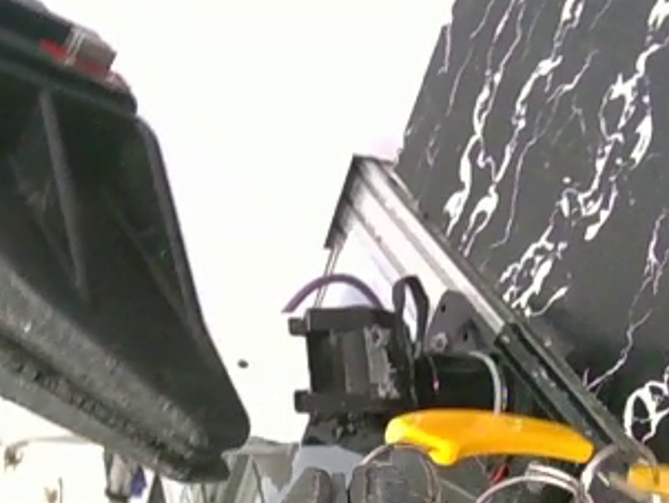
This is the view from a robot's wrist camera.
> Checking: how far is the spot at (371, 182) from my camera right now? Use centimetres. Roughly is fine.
Somewhere near 81 centimetres.
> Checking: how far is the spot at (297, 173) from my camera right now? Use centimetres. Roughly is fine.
Somewhere near 81 centimetres.
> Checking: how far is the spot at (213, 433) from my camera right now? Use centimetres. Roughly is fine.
Somewhere near 15 centimetres.
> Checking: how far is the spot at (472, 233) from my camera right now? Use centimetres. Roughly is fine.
Somewhere near 64 centimetres.
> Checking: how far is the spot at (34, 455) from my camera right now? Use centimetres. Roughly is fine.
Somewhere near 144 centimetres.
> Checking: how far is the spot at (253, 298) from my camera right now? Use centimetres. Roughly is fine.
Somewhere near 87 centimetres.
